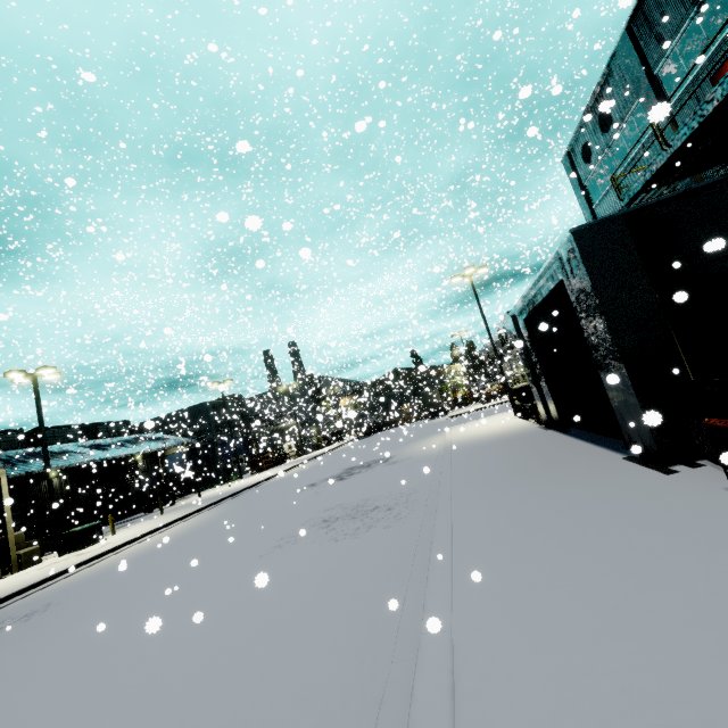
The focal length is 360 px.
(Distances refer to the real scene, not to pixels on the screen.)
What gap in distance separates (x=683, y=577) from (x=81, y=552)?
2355 cm

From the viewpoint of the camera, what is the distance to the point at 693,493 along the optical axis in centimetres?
539

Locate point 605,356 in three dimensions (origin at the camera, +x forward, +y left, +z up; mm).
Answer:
(7734, -5136, 157)

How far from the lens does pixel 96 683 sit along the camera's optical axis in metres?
5.43

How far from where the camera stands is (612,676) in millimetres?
2746

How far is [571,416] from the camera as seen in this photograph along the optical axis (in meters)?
13.1

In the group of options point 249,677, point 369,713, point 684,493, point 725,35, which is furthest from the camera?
point 725,35

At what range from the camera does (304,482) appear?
72.9 feet

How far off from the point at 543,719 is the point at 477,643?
3.21 feet

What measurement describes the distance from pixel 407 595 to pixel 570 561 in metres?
2.22

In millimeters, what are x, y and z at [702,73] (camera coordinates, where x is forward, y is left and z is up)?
(12680, -11788, 10124)

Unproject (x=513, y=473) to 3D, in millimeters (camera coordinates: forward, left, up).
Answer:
(9367, -3849, -2825)

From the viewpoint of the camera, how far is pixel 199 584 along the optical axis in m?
8.66

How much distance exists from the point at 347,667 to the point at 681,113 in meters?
20.6

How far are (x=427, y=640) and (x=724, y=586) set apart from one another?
2802 millimetres

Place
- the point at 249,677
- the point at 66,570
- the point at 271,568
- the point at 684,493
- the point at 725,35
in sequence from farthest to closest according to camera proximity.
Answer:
the point at 66,570 > the point at 725,35 > the point at 271,568 > the point at 684,493 > the point at 249,677

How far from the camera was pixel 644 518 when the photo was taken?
5043mm

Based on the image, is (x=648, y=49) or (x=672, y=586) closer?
(x=672, y=586)

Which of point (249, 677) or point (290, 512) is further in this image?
point (290, 512)

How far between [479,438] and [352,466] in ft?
29.7

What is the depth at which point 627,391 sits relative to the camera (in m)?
7.29

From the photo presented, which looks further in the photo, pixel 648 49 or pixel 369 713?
pixel 648 49

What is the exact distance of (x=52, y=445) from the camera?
37.0 metres
